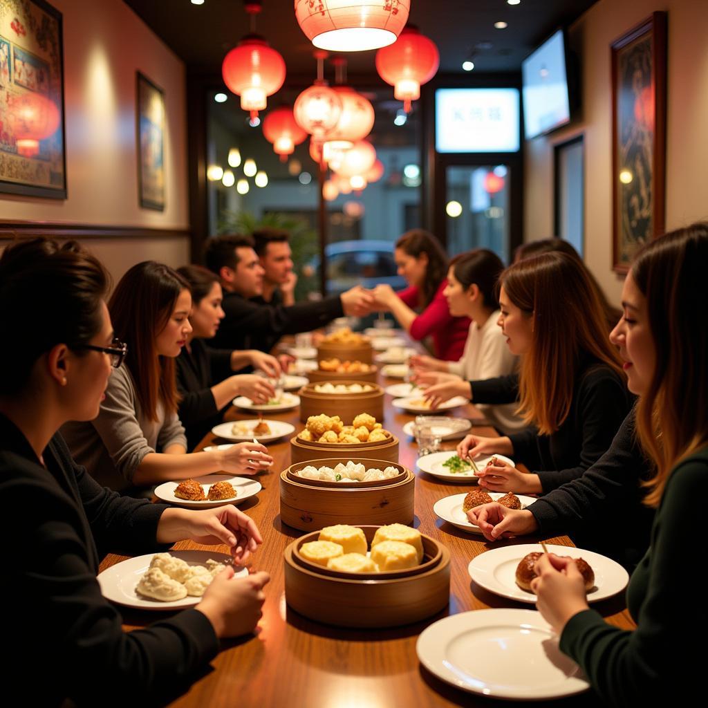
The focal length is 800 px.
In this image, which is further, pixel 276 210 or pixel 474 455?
pixel 276 210

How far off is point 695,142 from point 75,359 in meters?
4.09

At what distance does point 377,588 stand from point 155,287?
155 centimetres

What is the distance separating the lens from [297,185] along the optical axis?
10.5 meters

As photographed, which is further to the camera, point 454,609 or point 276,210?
point 276,210

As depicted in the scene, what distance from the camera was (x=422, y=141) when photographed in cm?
824

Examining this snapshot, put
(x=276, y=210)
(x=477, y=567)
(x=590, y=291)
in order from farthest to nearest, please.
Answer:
(x=276, y=210), (x=590, y=291), (x=477, y=567)

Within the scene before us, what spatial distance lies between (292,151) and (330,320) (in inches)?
101

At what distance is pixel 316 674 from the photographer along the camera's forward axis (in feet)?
3.92

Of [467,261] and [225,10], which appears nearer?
[467,261]

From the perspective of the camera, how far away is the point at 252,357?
383cm

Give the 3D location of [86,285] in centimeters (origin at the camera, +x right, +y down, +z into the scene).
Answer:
(-42, -11, 125)

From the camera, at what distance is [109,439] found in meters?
2.35

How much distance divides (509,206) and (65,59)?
5.02 m

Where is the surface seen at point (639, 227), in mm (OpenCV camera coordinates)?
(1839, -816, 5172)

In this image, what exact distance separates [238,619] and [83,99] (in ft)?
13.8

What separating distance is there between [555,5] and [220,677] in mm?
5792

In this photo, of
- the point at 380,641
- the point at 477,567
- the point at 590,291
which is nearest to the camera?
the point at 380,641

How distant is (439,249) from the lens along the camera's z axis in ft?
18.2

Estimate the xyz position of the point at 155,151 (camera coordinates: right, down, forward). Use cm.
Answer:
(-164, -167, 663)

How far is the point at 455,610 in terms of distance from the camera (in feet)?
4.57

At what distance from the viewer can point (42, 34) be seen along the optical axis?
158 inches

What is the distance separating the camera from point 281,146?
255 inches
